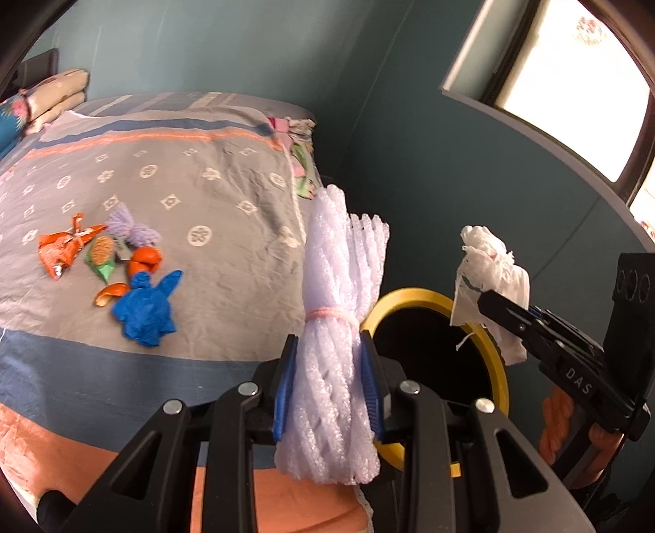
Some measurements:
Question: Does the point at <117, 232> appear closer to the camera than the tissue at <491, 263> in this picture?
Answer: Nope.

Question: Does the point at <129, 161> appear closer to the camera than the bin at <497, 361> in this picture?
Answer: Nope.

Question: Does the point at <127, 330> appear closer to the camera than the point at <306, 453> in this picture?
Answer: Nope.

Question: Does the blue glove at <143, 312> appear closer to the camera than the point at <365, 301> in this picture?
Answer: Nope.

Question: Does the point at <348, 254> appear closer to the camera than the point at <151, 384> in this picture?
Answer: Yep.

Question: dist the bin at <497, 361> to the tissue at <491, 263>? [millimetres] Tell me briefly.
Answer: The distance is about 279mm.

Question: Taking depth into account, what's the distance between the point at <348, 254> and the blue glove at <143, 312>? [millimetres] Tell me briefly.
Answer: About 266mm, straight-line.

